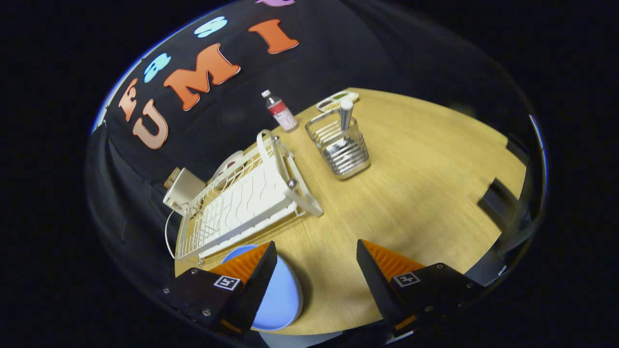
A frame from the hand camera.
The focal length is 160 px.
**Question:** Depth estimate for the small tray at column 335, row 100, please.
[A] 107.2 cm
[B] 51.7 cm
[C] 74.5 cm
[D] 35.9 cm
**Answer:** [B]

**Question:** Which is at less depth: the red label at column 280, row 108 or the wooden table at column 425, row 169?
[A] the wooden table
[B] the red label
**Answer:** [A]

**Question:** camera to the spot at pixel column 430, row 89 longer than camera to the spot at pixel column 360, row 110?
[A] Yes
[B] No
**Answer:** [A]

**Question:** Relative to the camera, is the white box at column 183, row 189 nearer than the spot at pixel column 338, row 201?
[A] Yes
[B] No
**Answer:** [B]

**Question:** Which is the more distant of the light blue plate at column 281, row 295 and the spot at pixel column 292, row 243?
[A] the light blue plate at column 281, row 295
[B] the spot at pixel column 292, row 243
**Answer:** [B]

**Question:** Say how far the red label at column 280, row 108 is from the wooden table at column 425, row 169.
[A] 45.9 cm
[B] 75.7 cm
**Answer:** [A]

